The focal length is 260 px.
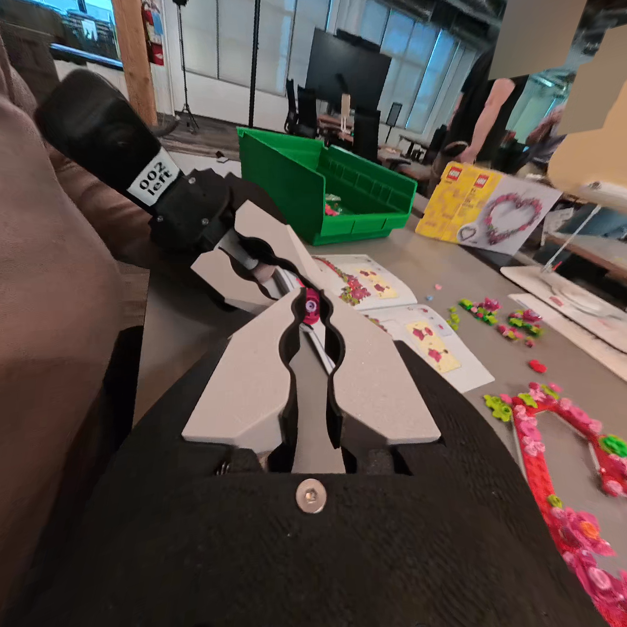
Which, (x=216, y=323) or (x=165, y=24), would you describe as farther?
(x=165, y=24)

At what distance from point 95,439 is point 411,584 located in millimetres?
173

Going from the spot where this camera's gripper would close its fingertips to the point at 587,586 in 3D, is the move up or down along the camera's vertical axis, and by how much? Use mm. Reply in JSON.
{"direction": "down", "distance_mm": 151}

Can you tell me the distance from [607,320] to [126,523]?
632mm

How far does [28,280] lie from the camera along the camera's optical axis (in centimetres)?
13.4

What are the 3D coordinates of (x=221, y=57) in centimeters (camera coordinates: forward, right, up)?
(486.8, -170.1, 472.9)

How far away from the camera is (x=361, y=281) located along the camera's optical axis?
33.9cm

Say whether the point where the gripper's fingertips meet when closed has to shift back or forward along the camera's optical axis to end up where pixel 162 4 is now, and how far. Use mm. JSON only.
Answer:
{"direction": "forward", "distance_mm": 3917}

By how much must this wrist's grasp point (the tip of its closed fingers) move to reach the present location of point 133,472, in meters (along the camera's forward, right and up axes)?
(-0.096, -0.039, -0.048)

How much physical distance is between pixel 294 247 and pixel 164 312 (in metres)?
0.145

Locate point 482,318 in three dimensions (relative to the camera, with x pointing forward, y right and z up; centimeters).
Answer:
(35.0, 22.5, -0.6)

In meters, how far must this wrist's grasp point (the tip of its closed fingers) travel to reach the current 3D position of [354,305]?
0.158

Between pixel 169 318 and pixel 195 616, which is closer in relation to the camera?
pixel 195 616

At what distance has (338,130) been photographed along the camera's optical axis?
129.32 inches

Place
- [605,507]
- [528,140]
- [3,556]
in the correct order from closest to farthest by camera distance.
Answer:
1. [3,556]
2. [605,507]
3. [528,140]

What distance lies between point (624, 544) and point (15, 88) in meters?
0.532

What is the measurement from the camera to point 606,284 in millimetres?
1352

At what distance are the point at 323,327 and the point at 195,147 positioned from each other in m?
4.700

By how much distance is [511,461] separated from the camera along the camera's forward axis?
0.060 metres

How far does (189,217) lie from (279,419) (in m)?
0.186

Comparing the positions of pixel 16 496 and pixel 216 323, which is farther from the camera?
pixel 216 323

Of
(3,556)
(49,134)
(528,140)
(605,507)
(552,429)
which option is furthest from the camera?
(528,140)

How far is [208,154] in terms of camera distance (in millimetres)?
3686

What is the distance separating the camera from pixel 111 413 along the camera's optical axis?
16.1cm

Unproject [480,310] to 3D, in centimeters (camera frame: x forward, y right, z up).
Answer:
(35.7, 22.6, 0.4)

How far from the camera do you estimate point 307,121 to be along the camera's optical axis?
327.2 cm

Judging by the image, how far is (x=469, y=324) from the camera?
0.335 metres
